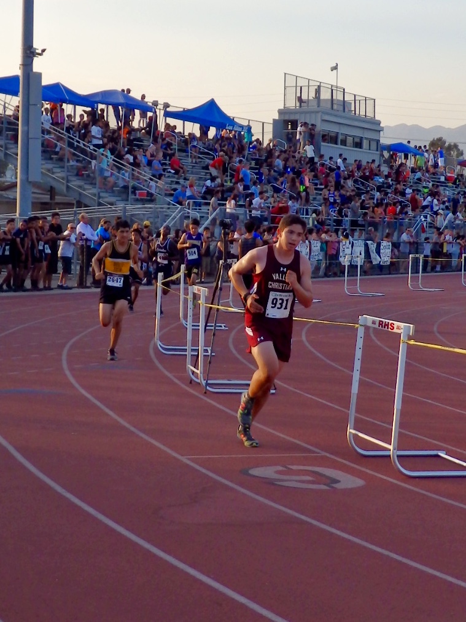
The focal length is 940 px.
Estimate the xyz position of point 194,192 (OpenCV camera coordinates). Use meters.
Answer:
(-1.17, -3.64, 28.84)

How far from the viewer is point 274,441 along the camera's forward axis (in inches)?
307

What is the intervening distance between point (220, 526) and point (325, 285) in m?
22.7

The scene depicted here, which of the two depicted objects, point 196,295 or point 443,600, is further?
point 196,295

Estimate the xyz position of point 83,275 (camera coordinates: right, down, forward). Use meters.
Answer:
(-3.76, -0.89, 23.53)

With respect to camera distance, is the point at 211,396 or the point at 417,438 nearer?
the point at 417,438

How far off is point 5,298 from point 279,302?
46.4ft

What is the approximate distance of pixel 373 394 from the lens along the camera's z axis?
10453mm

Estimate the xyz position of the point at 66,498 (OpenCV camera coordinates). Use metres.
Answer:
(-1.05, 1.18, 5.90)

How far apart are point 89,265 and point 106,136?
7.80 meters

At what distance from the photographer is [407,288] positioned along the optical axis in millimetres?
28234

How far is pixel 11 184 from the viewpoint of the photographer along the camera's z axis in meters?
31.0

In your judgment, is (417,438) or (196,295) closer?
(417,438)

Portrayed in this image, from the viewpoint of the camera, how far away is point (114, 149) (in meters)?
29.4

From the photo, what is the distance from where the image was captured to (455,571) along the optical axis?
478 centimetres

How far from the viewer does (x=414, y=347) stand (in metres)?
15.1

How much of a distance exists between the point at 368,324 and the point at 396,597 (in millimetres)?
3058

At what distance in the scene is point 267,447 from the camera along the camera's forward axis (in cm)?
760

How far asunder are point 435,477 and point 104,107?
27676 millimetres

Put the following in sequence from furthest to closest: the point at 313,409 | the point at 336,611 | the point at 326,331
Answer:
the point at 326,331, the point at 313,409, the point at 336,611

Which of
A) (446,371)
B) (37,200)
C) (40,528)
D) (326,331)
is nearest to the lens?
(40,528)

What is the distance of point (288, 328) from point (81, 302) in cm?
1347

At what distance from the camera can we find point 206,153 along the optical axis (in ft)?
116
